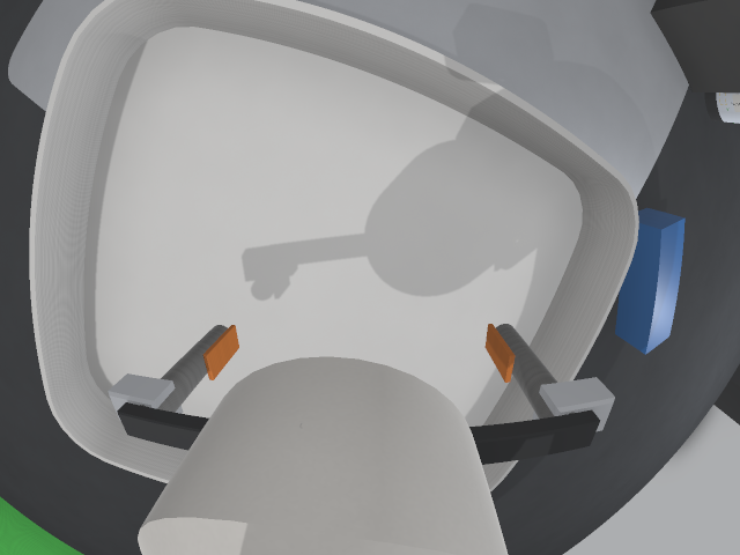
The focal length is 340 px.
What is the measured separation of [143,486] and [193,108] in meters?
0.30

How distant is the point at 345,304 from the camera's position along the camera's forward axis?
0.18 m

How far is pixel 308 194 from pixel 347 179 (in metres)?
0.02

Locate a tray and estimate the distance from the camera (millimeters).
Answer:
(303, 214), 159 millimeters

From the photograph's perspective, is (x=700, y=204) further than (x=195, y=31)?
Yes

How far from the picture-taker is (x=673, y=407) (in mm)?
343

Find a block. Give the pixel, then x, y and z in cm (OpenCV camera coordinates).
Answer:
(651,281), at (20.5, 0.3, 18.4)

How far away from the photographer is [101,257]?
143mm

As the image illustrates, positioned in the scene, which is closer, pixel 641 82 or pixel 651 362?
pixel 641 82

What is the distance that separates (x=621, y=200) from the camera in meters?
0.15

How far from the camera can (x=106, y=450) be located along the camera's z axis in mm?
139

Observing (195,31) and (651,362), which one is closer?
(195,31)

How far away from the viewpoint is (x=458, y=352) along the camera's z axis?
0.20 meters

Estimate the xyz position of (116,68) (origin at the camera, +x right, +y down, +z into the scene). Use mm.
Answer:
(-124, -102, 108)

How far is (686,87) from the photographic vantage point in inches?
6.83

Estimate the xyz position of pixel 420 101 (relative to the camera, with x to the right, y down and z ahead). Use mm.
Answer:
(25, -87, 150)

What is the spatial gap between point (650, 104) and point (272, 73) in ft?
0.90

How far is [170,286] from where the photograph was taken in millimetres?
157

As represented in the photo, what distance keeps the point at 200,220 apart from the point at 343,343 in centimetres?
10.2
